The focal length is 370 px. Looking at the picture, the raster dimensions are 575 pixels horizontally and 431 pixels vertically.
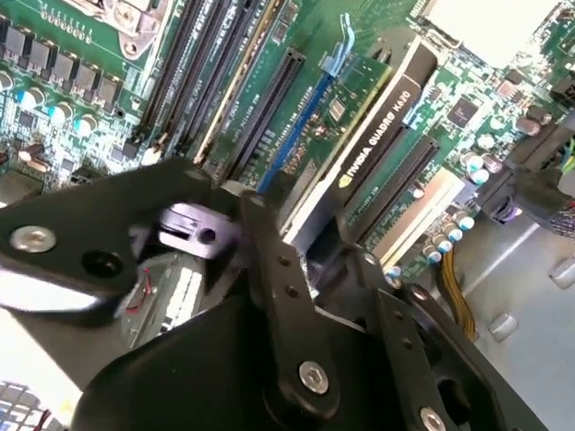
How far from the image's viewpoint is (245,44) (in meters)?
0.166

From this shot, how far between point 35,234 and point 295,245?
86mm

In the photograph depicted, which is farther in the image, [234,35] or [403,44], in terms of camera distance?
[234,35]

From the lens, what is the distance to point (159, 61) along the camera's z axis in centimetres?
16.8

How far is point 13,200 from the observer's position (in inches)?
6.99

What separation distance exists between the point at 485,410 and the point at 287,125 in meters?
0.143

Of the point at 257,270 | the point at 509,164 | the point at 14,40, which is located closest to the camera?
the point at 257,270

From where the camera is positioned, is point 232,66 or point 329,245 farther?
point 232,66

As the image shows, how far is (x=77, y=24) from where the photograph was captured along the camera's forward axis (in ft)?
0.526

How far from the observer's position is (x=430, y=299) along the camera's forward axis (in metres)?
0.117

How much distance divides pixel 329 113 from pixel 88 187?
9.4 cm

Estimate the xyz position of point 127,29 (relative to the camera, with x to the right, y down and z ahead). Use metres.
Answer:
(-0.071, -0.083, 0.159)

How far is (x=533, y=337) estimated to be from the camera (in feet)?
0.529

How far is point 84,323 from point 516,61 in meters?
0.202

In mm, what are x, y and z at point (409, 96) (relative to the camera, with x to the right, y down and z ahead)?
(39, -38, 116)

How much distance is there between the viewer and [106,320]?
0.215ft

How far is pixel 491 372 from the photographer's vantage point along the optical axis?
9.2cm

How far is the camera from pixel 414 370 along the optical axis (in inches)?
2.98

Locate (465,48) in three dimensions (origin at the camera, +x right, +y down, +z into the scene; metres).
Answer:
(0.081, -0.076, 0.165)

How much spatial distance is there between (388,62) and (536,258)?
0.409 feet

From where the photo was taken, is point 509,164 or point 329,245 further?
point 509,164

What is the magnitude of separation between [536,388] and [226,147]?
0.580ft

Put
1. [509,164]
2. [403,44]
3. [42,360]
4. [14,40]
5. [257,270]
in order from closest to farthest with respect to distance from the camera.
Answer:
[42,360], [257,270], [403,44], [14,40], [509,164]
